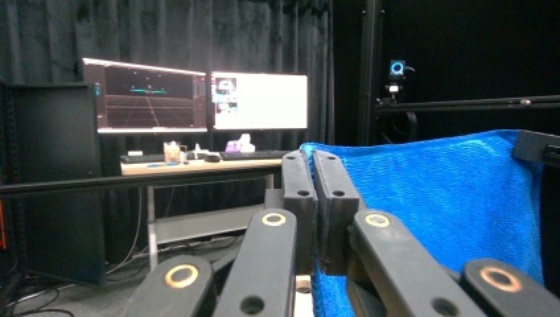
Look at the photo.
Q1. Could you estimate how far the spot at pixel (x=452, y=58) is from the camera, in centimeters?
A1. 128.1 cm

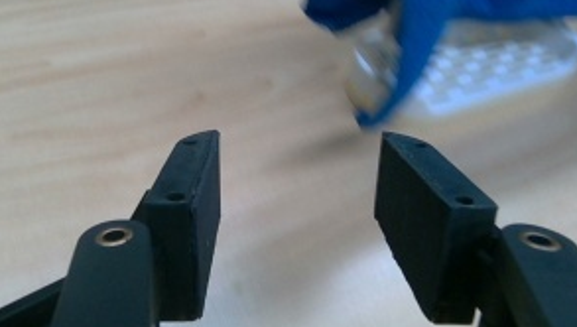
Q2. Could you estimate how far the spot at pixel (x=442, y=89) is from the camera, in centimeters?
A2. 25.0 cm

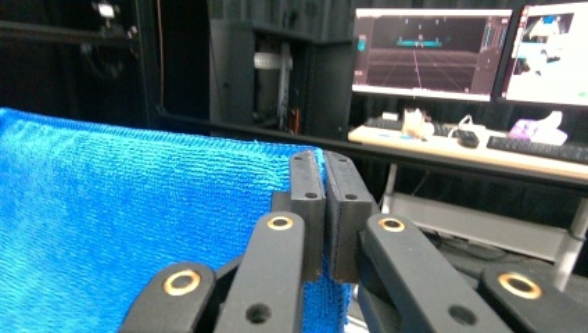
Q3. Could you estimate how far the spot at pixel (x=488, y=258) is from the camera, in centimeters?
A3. 164.8 cm

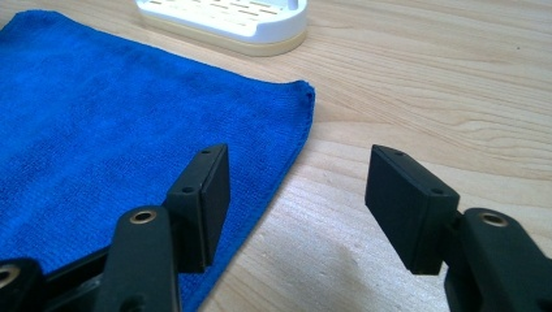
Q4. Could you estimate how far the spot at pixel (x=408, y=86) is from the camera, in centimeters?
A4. 18.7 cm

